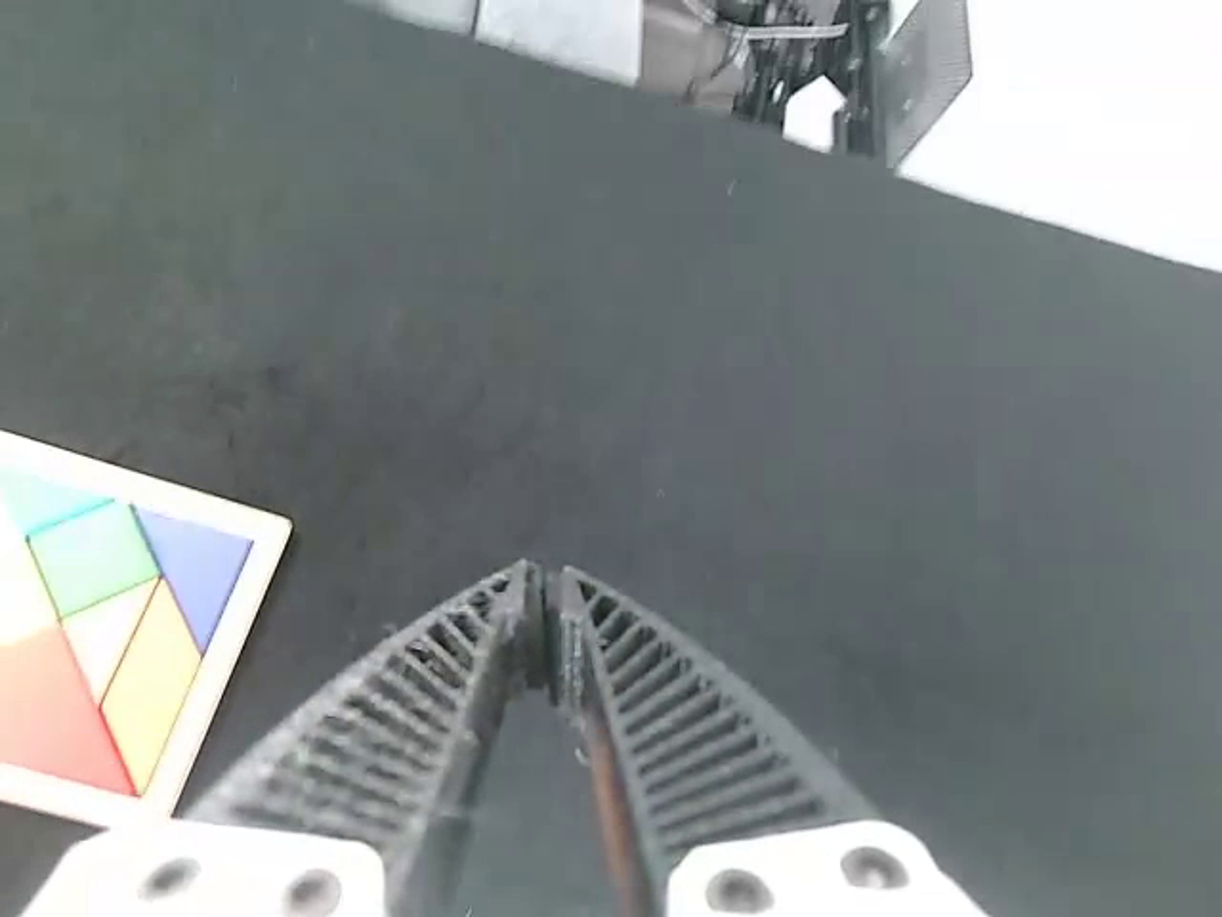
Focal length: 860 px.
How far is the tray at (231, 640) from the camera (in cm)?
30.2
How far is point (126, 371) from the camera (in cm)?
37.0
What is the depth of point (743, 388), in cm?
42.9
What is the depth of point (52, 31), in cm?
43.5
